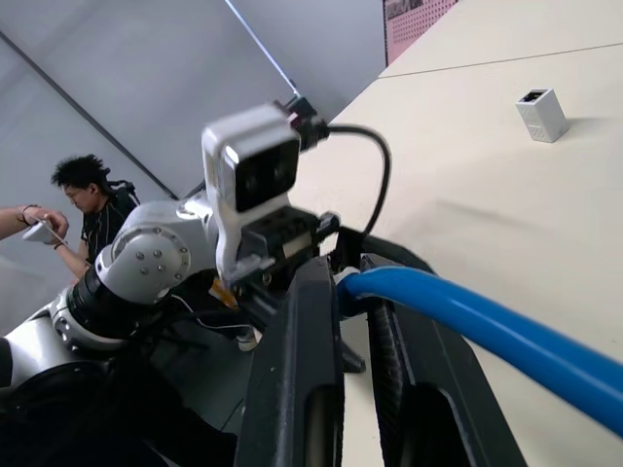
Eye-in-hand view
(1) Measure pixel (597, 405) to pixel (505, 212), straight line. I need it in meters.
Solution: The Euclidean distance from pixel (597, 405) to pixel (505, 212) measures 0.237 meters.
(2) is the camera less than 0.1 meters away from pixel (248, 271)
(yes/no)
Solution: no
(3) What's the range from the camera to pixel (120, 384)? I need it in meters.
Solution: Measured from the camera, pixel (120, 384) is 0.307 meters away.
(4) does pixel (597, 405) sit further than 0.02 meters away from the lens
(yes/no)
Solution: yes
